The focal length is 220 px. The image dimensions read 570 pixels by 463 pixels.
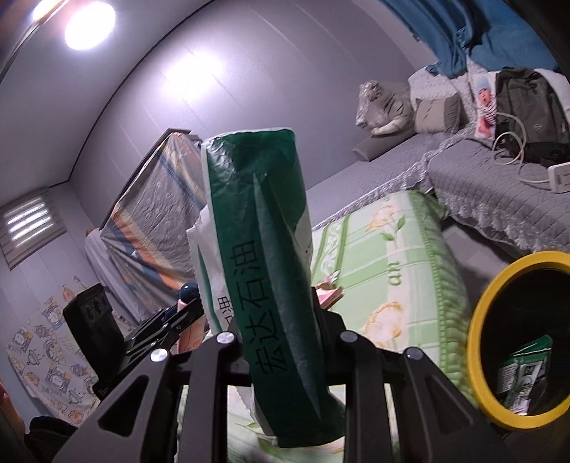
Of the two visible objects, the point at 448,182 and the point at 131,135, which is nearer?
the point at 448,182

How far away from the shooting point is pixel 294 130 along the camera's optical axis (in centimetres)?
186.4

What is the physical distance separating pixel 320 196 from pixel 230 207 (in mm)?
1646

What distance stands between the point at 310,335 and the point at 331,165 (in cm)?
210.6

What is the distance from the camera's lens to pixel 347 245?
1.914 ft

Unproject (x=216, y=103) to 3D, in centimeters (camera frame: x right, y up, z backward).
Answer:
(-67.7, 137.1, -176.0)

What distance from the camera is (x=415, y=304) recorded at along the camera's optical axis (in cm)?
29.1

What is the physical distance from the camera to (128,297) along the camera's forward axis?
84.62 inches

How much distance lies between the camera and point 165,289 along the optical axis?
6.532 feet

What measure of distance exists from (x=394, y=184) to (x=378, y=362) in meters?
1.201

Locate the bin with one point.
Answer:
(479, 317)

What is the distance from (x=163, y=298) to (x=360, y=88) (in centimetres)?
280.1

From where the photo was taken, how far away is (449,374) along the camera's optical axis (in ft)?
0.563

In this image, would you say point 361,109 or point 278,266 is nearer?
point 278,266

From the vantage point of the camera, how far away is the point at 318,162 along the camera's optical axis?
6.493 feet

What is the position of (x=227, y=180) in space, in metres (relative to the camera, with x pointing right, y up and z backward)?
(-0.022, 0.024, -0.080)

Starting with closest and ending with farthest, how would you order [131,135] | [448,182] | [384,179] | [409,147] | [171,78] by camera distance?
[448,182] → [384,179] → [409,147] → [171,78] → [131,135]

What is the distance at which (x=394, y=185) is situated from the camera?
1.060 metres

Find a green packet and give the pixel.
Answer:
(526,374)
